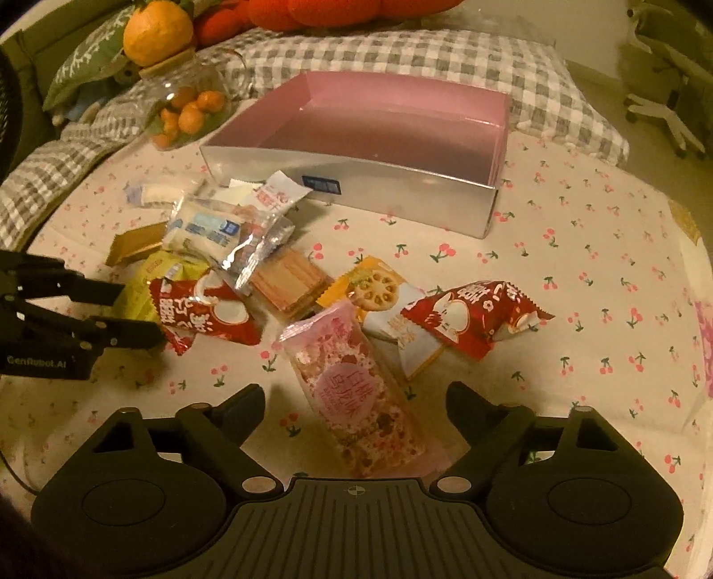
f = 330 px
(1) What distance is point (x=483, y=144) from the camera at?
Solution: Point (x=483, y=144) appears at a camera distance of 29.1 cm.
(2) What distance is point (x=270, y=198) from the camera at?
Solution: Point (x=270, y=198) appears at a camera distance of 21.2 cm.
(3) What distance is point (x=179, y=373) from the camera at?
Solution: Point (x=179, y=373) appears at a camera distance of 18.5 cm.
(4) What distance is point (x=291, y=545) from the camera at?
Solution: Point (x=291, y=545) appears at a camera distance of 4.1 cm.
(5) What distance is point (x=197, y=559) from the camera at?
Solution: Point (x=197, y=559) appears at a camera distance of 3.5 cm.
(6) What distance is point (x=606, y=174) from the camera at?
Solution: Point (x=606, y=174) appears at a camera distance of 26.5 cm.
